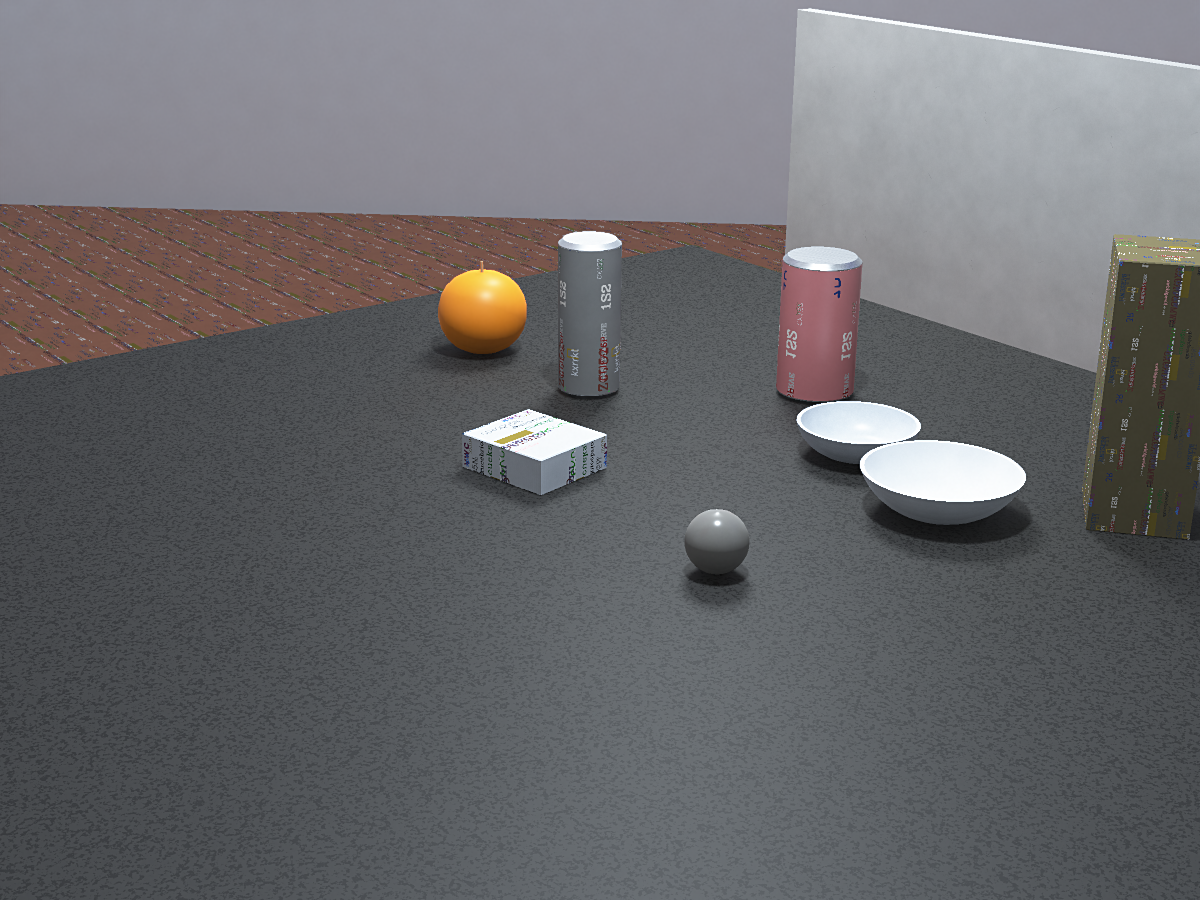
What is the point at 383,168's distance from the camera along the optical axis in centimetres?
500.6

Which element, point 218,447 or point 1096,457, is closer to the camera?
point 1096,457

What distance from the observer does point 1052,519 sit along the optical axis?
47.65 inches

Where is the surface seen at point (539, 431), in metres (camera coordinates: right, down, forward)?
(-0.046, -0.014, 1.284)

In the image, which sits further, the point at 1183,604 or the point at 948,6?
the point at 948,6

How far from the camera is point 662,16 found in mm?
4793

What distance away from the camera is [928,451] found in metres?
1.26

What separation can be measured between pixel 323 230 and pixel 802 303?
3632mm

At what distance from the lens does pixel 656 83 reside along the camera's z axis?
15.952 feet

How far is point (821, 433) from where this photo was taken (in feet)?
4.41

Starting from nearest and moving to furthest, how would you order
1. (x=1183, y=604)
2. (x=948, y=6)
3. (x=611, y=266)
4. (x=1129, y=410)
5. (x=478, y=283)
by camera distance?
1. (x=1183, y=604)
2. (x=1129, y=410)
3. (x=611, y=266)
4. (x=478, y=283)
5. (x=948, y=6)

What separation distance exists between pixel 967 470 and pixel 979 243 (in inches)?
23.89

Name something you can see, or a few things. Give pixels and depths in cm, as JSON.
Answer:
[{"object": "ball", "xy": [716, 541], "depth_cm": 109.5}, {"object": "box", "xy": [1147, 392], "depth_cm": 114.9}]

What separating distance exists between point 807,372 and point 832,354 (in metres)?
0.03

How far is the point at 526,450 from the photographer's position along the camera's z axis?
1.25m

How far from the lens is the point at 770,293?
1745 millimetres

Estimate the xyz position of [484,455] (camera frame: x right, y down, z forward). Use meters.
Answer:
(-0.086, 0.004, 1.269)

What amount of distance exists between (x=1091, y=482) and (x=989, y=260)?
2.142ft
